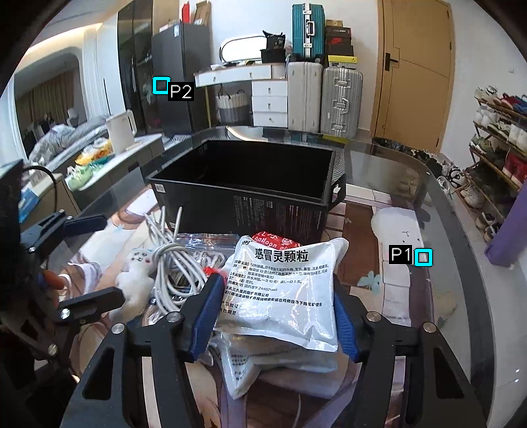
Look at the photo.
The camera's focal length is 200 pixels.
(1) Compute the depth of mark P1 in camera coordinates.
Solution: 19.1 centimeters
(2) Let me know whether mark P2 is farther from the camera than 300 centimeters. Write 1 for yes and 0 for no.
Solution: 0
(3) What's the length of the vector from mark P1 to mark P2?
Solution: 268.1 centimeters
